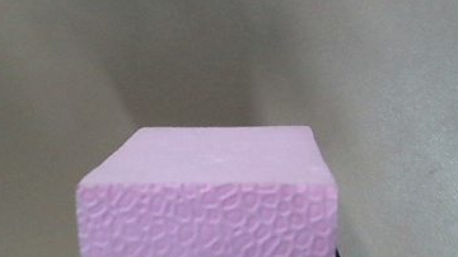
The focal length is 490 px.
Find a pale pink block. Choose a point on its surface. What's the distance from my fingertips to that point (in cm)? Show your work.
Where the fingertips would meet: pixel (221, 241), depth ≈ 16.4 cm
Pale pink block: pixel (206, 224), depth ≈ 10.7 cm
Ahead = object depth − fingertip depth = 10.7 − 16.4 = -5.7 cm
Right of the fingertips ≈ 0.1 cm
Down from the fingertips ≈ -2.4 cm
Distance = √(ahead² + right² + down²) = √((-5.7)² + 0.1² + (-2.4)²) = 6.2 cm
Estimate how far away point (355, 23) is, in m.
0.24
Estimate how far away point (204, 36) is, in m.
0.26
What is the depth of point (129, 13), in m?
0.26
